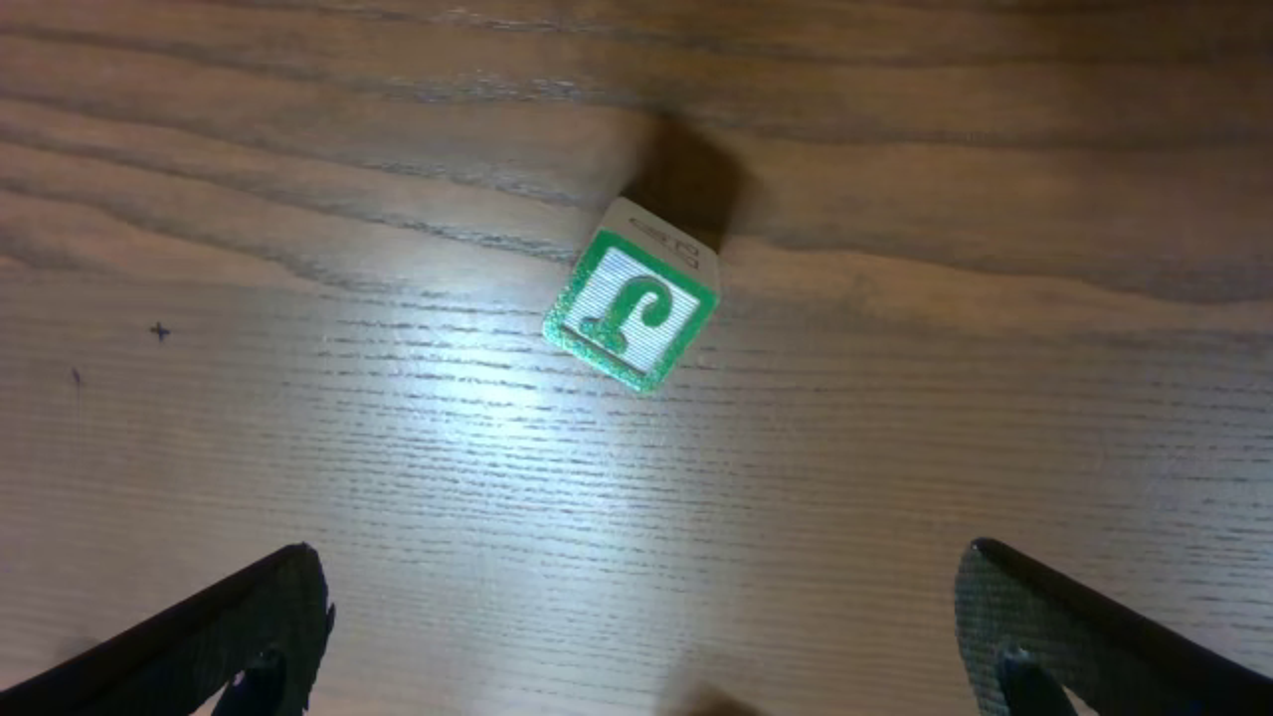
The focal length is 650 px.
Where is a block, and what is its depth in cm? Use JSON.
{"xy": [639, 299], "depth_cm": 13.8}
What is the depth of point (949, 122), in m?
0.144
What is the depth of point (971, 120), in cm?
14.4
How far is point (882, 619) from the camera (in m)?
0.211
